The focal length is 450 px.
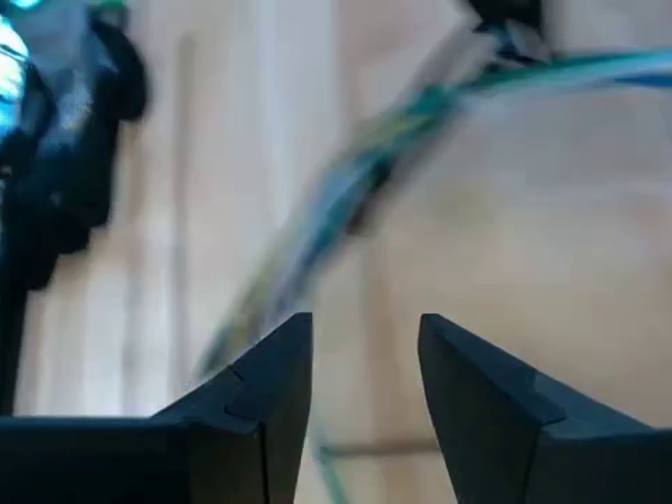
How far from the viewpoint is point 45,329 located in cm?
32.1

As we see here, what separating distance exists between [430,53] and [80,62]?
0.289 meters

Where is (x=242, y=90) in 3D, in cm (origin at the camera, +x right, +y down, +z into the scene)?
(-5.1, -8.9, 24.8)

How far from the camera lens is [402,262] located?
6.59 inches

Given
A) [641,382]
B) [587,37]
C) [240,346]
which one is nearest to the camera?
[641,382]

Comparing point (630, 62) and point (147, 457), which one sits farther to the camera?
point (630, 62)

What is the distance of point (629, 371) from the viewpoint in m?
0.120

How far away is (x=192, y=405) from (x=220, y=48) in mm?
257

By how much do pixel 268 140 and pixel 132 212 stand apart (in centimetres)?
11.8

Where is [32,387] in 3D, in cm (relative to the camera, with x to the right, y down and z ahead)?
(-21.5, 9.6, 31.4)

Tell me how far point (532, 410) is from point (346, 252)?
126 millimetres

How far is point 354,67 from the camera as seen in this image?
203 millimetres

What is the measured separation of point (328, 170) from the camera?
0.199 meters

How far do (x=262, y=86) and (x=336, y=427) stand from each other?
173 millimetres

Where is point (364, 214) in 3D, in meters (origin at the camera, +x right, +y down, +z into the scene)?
(0.011, -0.015, 0.182)

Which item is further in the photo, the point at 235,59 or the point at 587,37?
the point at 235,59

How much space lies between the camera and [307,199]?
202 millimetres

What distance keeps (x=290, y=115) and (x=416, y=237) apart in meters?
0.097

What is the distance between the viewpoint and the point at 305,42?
0.226 meters

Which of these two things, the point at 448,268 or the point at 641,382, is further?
the point at 448,268

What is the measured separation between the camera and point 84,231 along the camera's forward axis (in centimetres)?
30.6

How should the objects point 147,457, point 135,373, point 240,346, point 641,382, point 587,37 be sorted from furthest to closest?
point 135,373 → point 240,346 → point 587,37 → point 641,382 → point 147,457

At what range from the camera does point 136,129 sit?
12.16 inches
